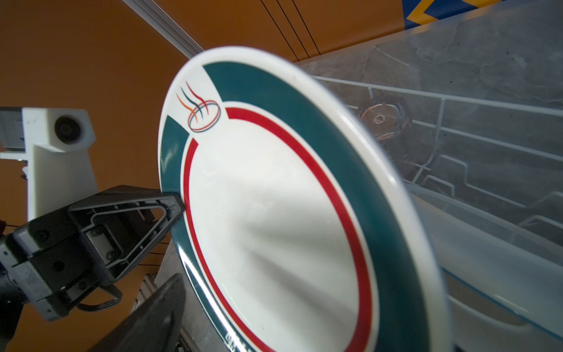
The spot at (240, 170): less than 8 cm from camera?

No

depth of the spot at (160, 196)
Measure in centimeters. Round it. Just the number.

15

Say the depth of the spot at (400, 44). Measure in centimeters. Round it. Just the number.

39

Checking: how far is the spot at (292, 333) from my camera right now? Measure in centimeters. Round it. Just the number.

11

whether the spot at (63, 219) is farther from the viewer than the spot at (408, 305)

Yes

